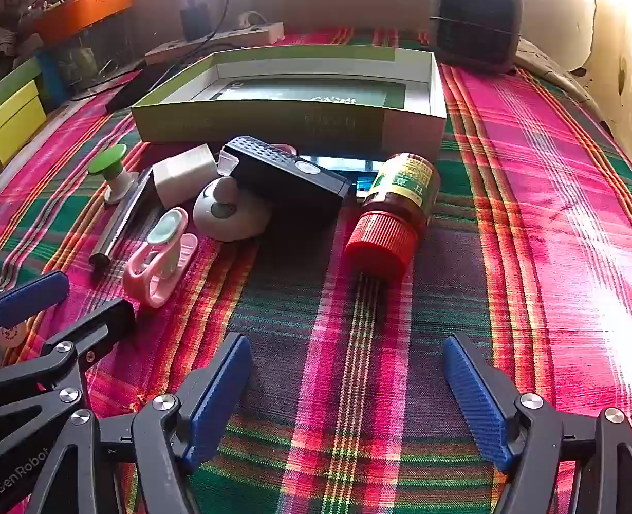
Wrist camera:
**Question:** Ranking point (345, 182) and point (447, 100) by distance from the camera, which comes out farther?
**Answer:** point (447, 100)

**Question:** Figure out whether point (371, 48) or point (166, 477) is nearer the camera.
**Answer:** point (166, 477)

**Question:** What's farther from the viewpoint: point (325, 245) or point (224, 4)?
**Answer:** point (224, 4)

**Question:** Point (271, 300) is how far from the camera (inches)? Just the number.
**Answer:** 5.4

**Question:** I need the actual distance from point (325, 245) to point (271, 300), not the on-screen one. I need it in inches. Just the number.
**Answer:** 1.5

**Question:** Distance from point (345, 182) to point (447, 100) (inches)? Just the number.
**Answer:** 7.1

